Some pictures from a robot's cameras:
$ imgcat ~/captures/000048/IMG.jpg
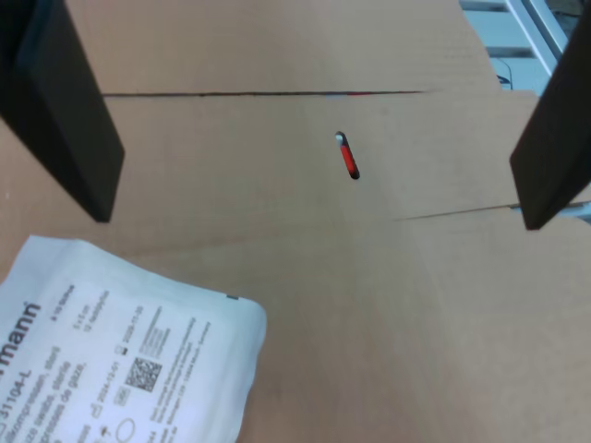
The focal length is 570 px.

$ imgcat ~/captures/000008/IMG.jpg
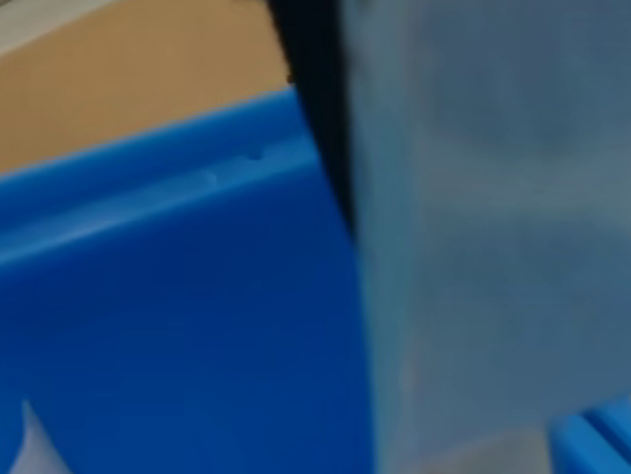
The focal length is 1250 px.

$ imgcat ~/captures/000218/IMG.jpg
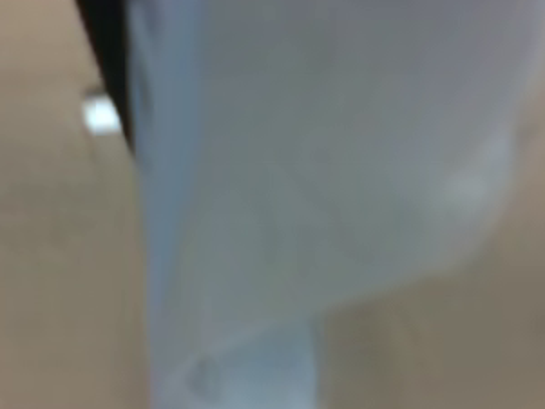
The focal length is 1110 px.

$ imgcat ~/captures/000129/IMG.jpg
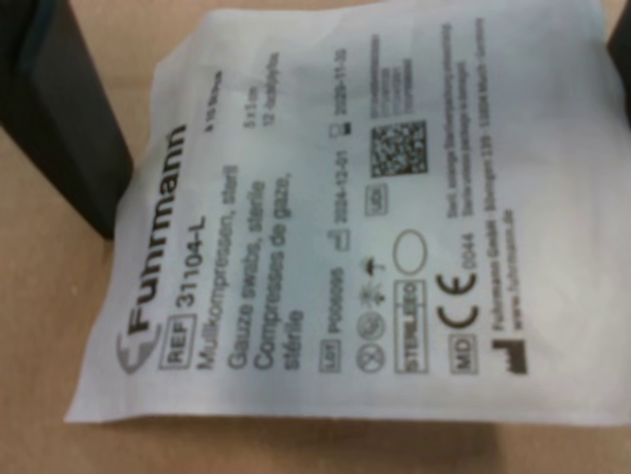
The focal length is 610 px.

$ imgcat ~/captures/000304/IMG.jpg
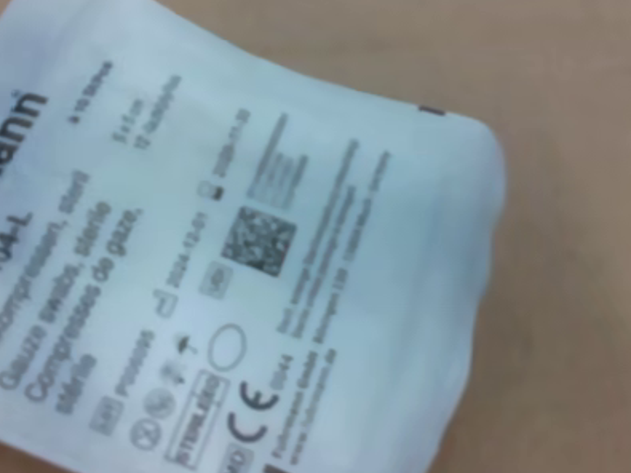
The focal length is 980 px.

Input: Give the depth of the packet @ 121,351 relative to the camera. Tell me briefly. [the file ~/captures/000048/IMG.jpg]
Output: Around 164 mm.
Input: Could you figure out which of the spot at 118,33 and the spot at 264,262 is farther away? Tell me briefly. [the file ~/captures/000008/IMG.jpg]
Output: the spot at 118,33
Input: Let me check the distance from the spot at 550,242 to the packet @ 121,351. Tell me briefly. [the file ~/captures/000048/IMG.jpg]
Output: ~210 mm
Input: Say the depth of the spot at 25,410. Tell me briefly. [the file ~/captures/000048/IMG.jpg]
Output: 151 mm or so.
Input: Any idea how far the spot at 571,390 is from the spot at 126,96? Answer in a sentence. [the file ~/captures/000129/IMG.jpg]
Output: My estimate is 101 mm.
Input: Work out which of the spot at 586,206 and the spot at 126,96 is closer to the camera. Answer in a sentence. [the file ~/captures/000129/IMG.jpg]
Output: I'd say the spot at 586,206.
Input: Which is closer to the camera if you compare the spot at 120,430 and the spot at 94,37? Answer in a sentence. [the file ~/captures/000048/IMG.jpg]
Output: The closer one is the spot at 120,430.
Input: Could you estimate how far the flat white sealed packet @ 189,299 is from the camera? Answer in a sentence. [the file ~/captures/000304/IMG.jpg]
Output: Its depth is about 123 mm.
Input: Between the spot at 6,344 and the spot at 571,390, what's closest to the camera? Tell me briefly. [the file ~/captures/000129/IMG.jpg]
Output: The spot at 571,390.
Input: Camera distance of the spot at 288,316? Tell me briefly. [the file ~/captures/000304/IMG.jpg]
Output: Roughly 125 mm.
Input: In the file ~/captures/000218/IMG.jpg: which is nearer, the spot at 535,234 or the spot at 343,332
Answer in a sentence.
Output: The spot at 343,332 is closer.
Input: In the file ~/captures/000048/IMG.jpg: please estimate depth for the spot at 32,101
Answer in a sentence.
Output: The camera is 85 mm from the spot at 32,101.
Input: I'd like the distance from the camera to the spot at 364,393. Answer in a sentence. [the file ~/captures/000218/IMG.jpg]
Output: It's about 145 mm away.
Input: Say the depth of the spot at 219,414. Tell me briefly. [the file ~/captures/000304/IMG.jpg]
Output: Estimated at 118 mm.
